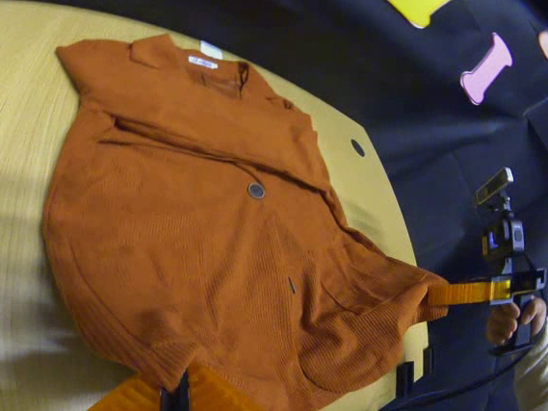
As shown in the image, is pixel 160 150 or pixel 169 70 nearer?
pixel 160 150

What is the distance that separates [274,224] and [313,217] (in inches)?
4.07

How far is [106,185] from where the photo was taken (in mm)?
267

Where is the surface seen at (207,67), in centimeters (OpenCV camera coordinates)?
(-9.9, -28.6, 50.2)

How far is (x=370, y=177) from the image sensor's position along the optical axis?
0.807m

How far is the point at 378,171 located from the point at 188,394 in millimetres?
896

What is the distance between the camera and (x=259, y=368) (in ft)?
0.951

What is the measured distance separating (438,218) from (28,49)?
130.7 centimetres

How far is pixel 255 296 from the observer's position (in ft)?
1.095

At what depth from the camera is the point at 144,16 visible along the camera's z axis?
1.467 feet

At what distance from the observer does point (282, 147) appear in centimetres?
51.9

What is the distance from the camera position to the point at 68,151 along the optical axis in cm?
25.3

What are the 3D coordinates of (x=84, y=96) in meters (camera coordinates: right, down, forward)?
(-0.210, -0.158, 0.296)

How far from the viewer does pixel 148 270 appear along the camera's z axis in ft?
0.842

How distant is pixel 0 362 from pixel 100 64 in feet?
1.368

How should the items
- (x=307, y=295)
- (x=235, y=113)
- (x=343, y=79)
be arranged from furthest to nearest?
(x=343, y=79), (x=235, y=113), (x=307, y=295)

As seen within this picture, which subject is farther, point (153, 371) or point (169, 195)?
point (169, 195)
